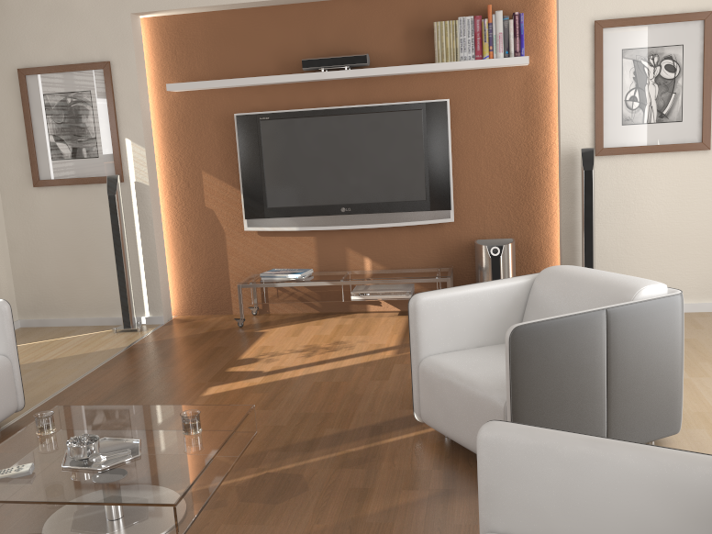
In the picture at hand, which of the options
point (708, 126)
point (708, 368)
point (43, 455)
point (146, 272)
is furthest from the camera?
point (146, 272)

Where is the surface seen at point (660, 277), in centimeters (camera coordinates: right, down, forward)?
(210, 7, 566)

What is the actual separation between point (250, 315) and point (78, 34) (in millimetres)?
2446

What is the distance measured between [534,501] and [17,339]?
505cm

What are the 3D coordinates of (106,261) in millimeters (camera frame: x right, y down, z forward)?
(-1927, -38, 6272)

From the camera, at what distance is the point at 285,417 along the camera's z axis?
13.4 ft

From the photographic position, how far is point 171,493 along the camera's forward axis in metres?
2.59

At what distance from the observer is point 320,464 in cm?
348

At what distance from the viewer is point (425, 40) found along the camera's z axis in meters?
5.86

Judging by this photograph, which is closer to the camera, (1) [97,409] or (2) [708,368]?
(1) [97,409]

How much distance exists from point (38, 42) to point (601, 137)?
4.12 metres

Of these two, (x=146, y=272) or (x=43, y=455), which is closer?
(x=43, y=455)

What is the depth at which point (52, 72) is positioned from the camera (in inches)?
238

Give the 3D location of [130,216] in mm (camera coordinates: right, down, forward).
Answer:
(-1713, -380, 6174)

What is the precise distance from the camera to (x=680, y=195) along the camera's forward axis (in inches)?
218

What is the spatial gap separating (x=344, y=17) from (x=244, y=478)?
3707 mm

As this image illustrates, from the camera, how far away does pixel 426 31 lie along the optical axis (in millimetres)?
5842

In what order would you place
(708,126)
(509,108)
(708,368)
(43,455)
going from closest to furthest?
(43,455) < (708,368) < (708,126) < (509,108)

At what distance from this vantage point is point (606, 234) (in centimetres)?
566

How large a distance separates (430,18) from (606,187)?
5.61 ft

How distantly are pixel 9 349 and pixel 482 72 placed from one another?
3.64 meters

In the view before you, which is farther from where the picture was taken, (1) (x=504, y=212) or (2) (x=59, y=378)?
(1) (x=504, y=212)

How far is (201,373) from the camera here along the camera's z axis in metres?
4.90
